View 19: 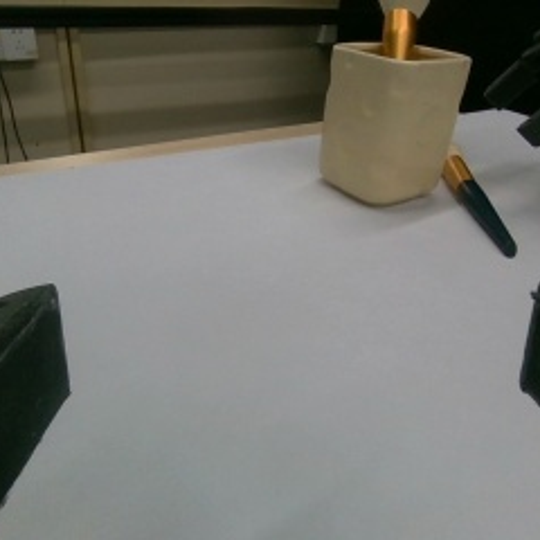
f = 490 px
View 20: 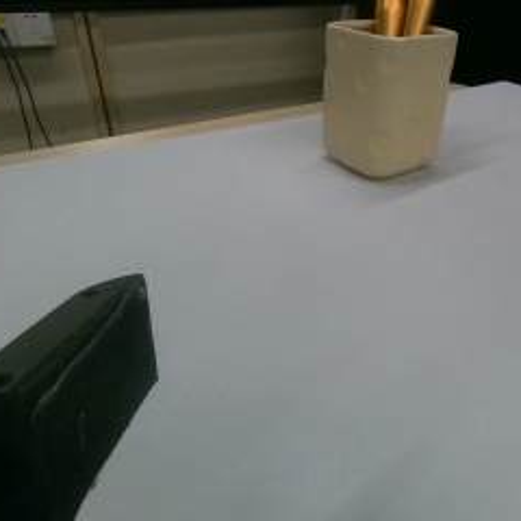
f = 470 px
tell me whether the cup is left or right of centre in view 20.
right
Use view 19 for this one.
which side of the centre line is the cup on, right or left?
right
